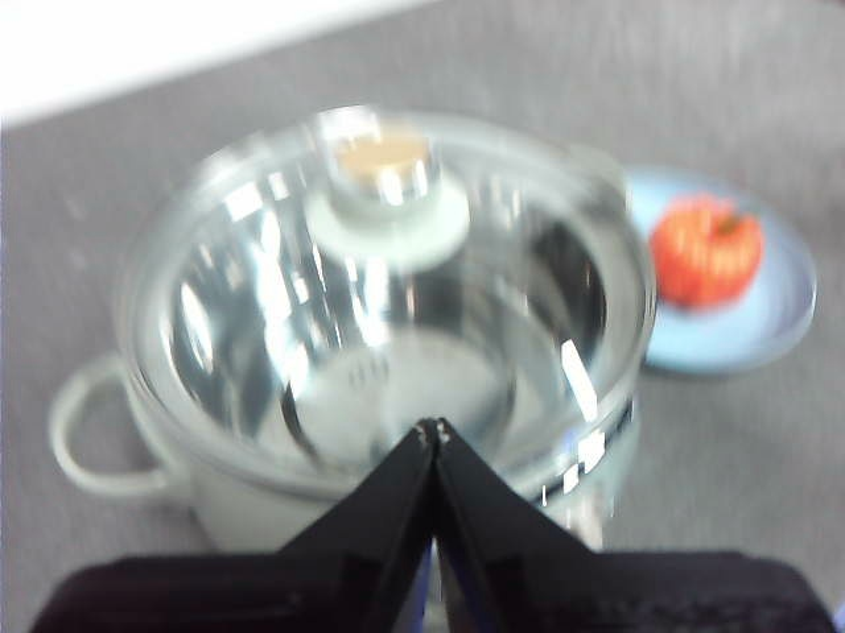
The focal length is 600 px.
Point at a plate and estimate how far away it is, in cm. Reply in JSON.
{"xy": [773, 323], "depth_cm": 42.2}
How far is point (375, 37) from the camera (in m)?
0.750
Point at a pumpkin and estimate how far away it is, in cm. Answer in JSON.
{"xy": [707, 251], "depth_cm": 41.7}
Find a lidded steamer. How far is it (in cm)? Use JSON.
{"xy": [147, 435], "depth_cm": 23.9}
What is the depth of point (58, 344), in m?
0.429
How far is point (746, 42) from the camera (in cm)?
72.5
